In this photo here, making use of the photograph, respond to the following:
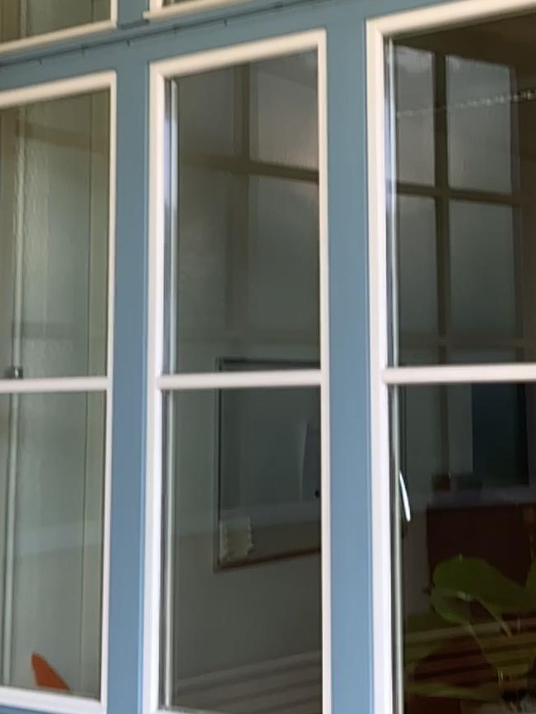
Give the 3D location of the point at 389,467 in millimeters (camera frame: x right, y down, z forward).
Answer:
(250, 225, 2753)

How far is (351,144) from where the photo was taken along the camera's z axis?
9.02ft

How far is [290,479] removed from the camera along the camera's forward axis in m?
4.53

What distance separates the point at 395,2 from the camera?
2696 millimetres

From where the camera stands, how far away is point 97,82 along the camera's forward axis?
10.6 feet

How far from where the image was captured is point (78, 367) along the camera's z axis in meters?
3.88

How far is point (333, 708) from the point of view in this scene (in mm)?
2734

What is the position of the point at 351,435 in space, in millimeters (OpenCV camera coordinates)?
(172, 160, 2733)

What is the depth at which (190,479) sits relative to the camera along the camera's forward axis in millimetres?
4540

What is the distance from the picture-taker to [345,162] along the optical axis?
2.76 meters

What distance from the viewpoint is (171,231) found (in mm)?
4519

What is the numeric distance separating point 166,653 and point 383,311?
3.32 feet

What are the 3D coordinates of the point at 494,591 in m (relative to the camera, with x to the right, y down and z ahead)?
(0.46, 0.47, 2.69)
